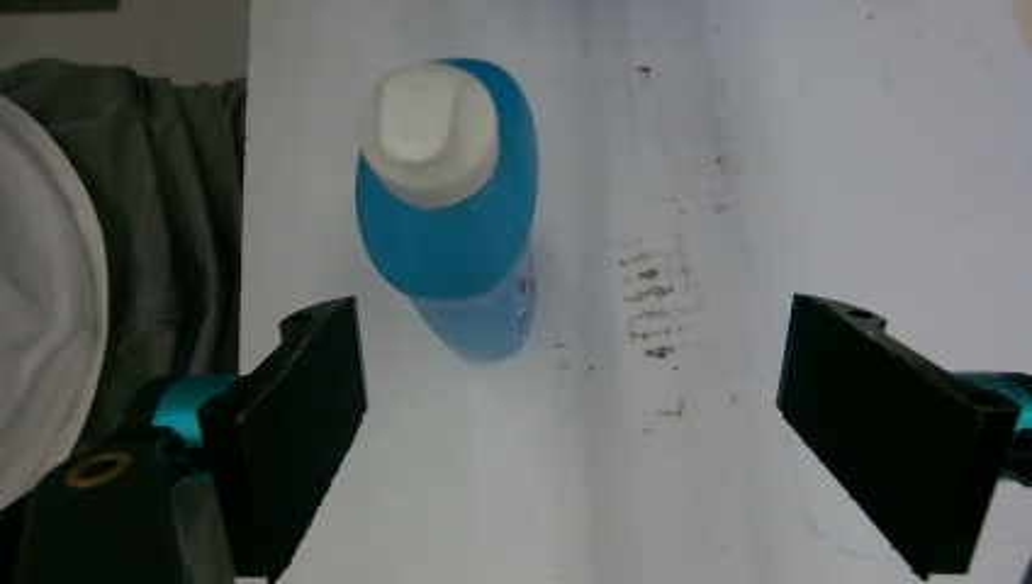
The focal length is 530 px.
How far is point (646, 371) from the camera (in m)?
0.294
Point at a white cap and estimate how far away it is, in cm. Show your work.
Location: (427, 115)
Opposite edges: (428, 64), (428, 205)
Size in pixels = 205 - 64 = 141 px
True size: about 3.1 cm
Distance from the camera = focal length * true size / size in pixels = 530 * 3.1 / 141 = 11.7 cm
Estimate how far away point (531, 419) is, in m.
0.290
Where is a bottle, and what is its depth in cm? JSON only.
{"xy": [446, 178], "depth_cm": 11.9}
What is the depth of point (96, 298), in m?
0.310
